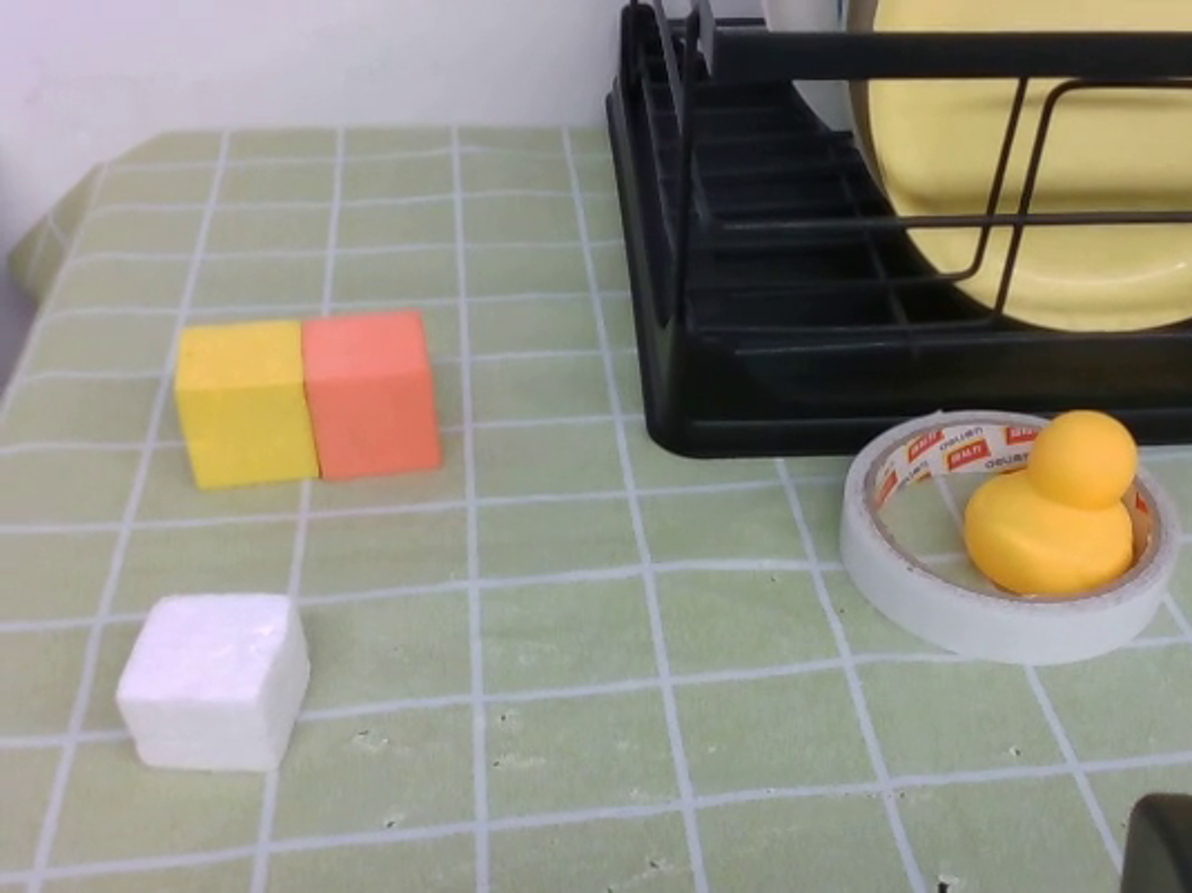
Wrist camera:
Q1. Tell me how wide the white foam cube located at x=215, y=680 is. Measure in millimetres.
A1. 45 mm

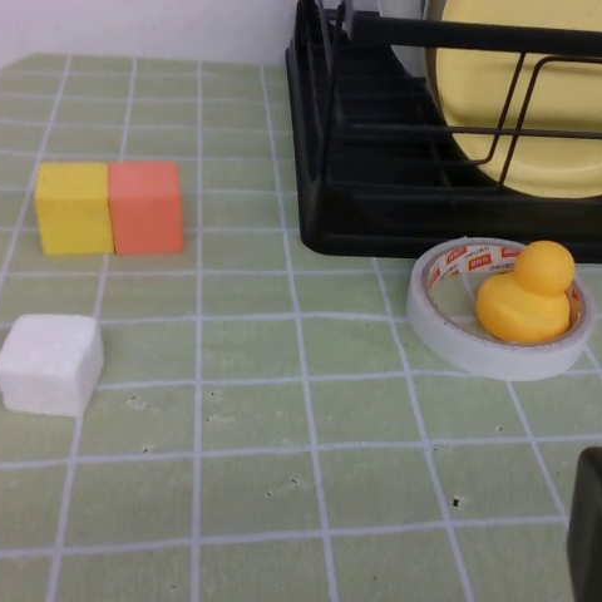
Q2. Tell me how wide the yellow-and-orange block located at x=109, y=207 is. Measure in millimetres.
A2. 49 mm

